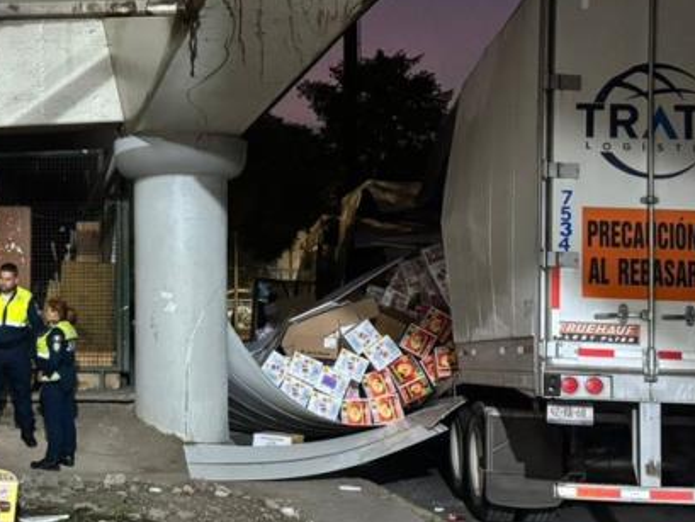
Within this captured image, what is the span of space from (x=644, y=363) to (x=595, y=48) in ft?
6.91

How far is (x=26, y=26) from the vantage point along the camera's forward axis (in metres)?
10.2

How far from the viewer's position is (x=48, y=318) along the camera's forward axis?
30.7 ft

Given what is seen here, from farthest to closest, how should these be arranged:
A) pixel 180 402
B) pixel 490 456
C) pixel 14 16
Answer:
pixel 180 402
pixel 490 456
pixel 14 16

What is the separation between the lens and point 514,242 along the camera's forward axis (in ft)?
26.1

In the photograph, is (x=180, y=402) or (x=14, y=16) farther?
(x=180, y=402)

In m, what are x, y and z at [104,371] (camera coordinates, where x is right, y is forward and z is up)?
(-2.64, 11.10, -1.20)

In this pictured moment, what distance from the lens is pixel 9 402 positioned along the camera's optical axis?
10.2 m

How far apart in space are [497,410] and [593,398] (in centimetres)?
123

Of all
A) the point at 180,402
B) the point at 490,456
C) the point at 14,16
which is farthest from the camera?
the point at 180,402

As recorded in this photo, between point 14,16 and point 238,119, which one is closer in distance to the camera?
point 14,16

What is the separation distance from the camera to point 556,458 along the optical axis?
26.6 feet

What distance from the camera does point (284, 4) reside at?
21.3ft

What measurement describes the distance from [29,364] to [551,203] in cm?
469

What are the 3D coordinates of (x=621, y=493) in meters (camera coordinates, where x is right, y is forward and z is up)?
(1.70, 7.06, -1.48)

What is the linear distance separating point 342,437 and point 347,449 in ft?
1.72

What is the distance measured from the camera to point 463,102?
9749 mm

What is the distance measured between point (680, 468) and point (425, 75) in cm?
2044

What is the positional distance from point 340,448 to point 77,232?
3931 millimetres

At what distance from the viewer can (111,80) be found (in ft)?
33.2

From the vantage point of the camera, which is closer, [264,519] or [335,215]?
[264,519]

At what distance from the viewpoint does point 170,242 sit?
1004 cm

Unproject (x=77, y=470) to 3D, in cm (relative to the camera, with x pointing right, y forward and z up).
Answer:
(-237, 895, -184)
